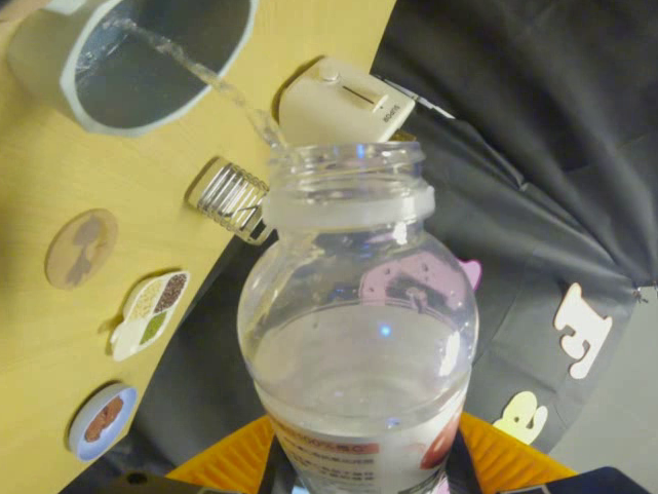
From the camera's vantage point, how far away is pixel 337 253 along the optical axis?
0.078 m

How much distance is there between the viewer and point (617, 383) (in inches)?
33.88

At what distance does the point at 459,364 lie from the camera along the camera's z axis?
3.03 inches

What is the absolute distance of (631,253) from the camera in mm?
866

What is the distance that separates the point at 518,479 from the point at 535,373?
1034 millimetres

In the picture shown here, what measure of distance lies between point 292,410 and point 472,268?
88.2cm

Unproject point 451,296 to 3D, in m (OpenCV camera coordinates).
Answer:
(0.030, 0.014, 0.080)

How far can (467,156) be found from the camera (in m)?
0.920

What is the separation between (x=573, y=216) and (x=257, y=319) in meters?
1.195

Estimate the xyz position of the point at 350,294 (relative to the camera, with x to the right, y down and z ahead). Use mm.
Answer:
(5, 12, 76)

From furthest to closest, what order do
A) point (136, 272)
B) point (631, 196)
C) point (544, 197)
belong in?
point (544, 197), point (631, 196), point (136, 272)

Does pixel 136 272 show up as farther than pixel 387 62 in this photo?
No

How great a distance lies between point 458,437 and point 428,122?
3.268ft

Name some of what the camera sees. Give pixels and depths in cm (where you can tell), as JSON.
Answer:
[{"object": "round coaster", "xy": [82, 249]}, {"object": "cup", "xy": [143, 44]}, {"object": "bottle", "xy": [358, 347], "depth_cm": 7.3}, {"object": "small cream box", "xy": [343, 106], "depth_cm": 38.7}]

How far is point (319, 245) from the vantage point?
7.9cm

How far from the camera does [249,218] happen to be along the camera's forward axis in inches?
16.52

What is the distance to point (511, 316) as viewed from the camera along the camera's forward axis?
2.804 ft
